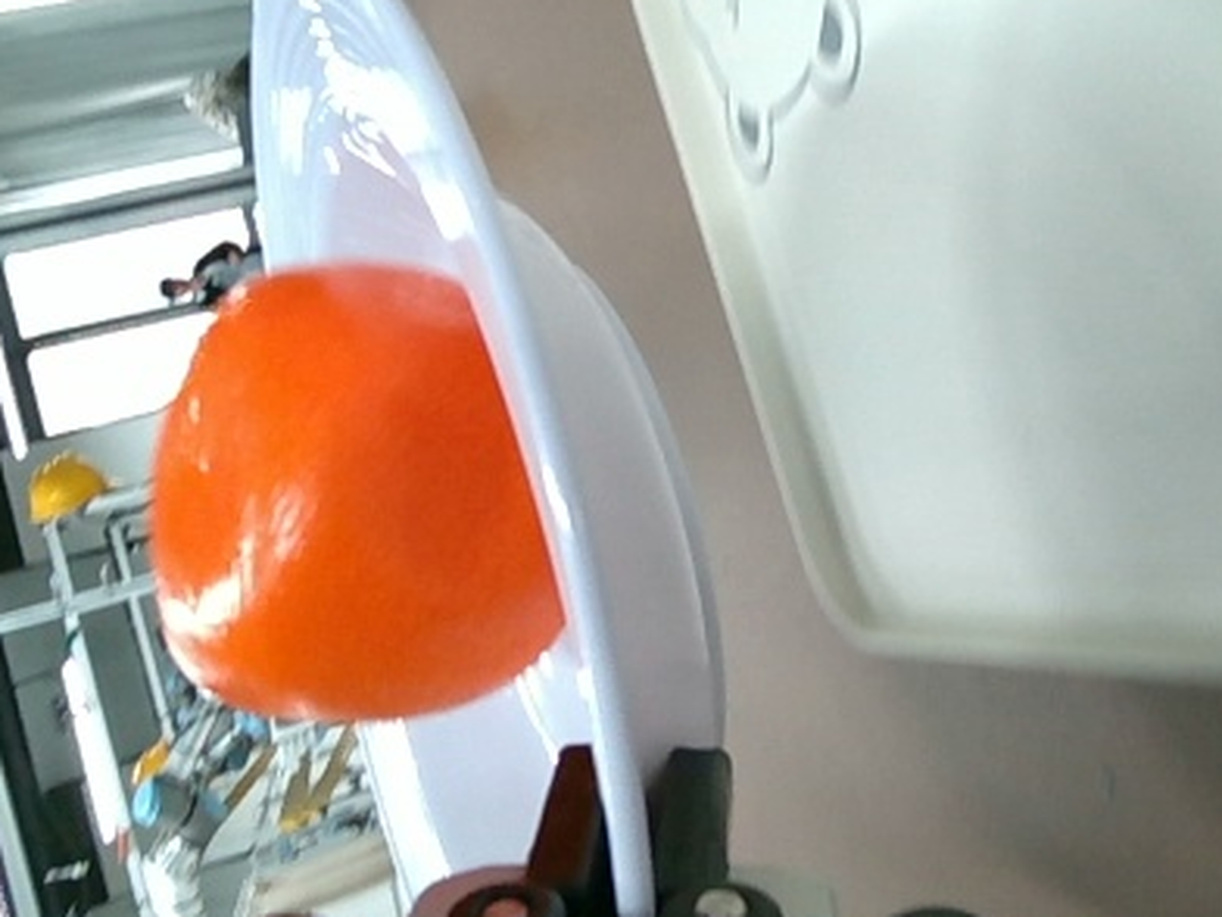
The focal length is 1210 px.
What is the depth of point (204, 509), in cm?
18.6
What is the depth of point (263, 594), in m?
0.18
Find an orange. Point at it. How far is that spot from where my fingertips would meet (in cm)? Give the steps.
Where the fingertips would meet: at (645, 809), depth ≈ 16.4 cm
Orange: at (353, 559), depth ≈ 17.8 cm
Ahead = object depth − fingertip depth = 17.8 − 16.4 = 1.4 cm
Right of the fingertips ≈ -4.4 cm
Down from the fingertips ≈ -3.2 cm
Straight-line distance = √(ahead² + right² + down²) = √(1.4² + (-4.4)² + (-3.2)²) = 5.6 cm
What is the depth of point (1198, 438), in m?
0.23
